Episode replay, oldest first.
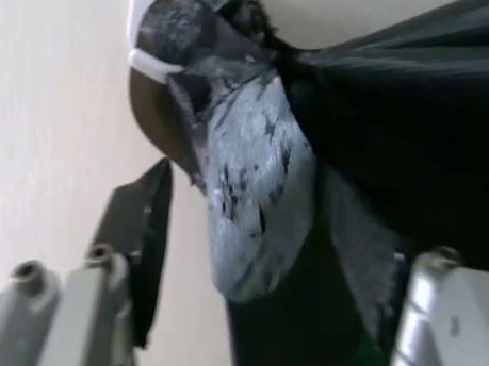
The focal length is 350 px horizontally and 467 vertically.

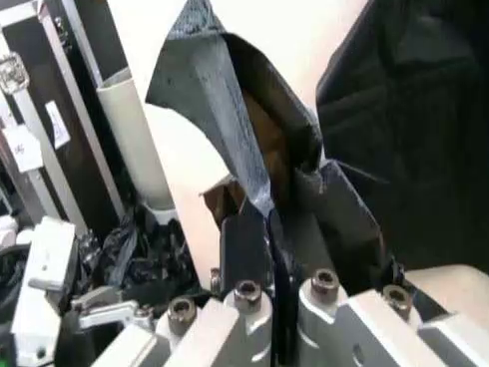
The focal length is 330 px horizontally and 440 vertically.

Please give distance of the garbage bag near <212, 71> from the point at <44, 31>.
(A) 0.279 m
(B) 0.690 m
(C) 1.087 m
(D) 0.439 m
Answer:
(C)
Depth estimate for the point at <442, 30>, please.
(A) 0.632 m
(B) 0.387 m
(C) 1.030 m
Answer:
(B)
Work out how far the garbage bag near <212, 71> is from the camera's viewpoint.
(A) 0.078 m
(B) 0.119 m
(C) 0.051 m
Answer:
(B)
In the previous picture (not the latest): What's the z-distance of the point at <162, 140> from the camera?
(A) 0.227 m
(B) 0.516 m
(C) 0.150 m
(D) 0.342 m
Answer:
(C)
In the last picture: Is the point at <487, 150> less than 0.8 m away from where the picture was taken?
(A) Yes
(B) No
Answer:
(A)
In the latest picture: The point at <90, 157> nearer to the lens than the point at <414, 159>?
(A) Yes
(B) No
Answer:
(B)
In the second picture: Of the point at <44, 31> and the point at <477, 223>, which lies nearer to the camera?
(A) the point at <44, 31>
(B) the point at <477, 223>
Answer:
(B)
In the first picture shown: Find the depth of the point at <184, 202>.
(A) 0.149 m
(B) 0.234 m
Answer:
(B)
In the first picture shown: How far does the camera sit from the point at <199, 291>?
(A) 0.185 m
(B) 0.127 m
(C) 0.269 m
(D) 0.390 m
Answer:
(C)
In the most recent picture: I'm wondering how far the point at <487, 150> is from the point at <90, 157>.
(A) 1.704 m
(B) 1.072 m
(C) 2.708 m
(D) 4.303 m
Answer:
(B)
